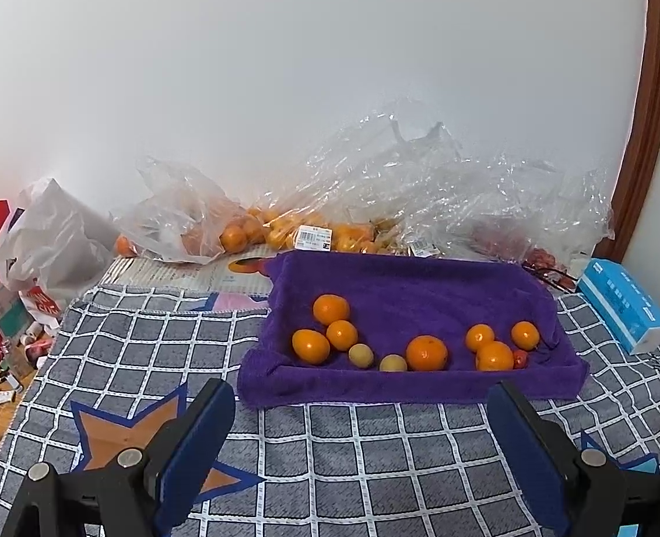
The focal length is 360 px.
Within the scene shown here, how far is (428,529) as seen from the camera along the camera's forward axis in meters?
0.205

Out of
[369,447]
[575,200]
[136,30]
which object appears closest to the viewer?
[369,447]

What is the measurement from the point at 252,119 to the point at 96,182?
32.7 cm

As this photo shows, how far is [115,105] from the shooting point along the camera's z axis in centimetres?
49.5

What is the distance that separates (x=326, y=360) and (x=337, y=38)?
45.7cm

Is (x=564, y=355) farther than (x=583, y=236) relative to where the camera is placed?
No

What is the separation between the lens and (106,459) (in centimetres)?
23.1

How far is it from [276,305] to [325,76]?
14.17 inches

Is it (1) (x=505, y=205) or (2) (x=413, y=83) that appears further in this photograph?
(2) (x=413, y=83)

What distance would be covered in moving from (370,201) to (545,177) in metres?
0.255

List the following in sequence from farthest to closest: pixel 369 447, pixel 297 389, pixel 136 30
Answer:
pixel 136 30 > pixel 297 389 > pixel 369 447

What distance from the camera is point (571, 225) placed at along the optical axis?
1.736 feet

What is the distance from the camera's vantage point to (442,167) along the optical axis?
48.6cm

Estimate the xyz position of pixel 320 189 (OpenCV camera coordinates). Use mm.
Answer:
(-14, -115, 517)

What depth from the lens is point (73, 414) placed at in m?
0.260

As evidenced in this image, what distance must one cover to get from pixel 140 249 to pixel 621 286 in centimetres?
69.2

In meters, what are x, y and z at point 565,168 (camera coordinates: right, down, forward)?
(0.453, -0.202, 0.571)

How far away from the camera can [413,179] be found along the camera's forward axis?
0.519 meters

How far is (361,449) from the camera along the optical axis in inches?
10.75

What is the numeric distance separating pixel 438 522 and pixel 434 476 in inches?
1.76

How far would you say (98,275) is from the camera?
0.518 m

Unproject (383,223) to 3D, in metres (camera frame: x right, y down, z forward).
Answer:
(0.082, -0.069, 0.541)
